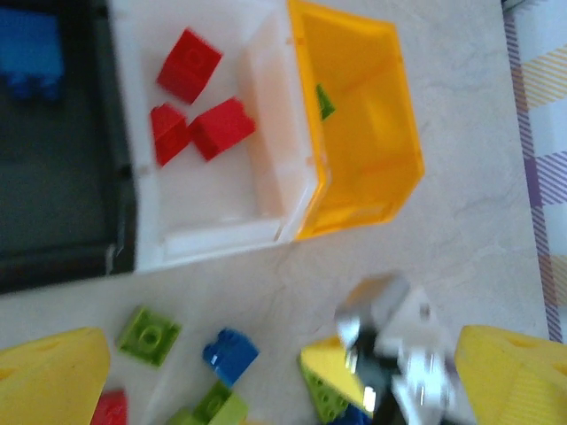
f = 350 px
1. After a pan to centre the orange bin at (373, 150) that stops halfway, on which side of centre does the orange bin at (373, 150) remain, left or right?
right
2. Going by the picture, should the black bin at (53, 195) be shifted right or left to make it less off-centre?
right
